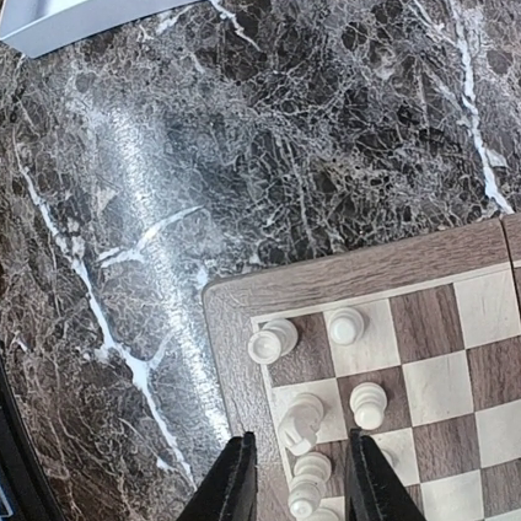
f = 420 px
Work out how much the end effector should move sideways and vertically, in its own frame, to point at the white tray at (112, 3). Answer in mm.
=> left by 117 mm, up by 127 mm
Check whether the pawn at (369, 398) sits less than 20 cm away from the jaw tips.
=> yes
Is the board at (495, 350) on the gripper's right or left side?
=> right
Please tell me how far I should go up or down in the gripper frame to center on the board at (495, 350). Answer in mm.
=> down by 31 mm
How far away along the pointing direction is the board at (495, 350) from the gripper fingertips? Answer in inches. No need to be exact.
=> 3 in
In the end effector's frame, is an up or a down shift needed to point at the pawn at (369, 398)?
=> down
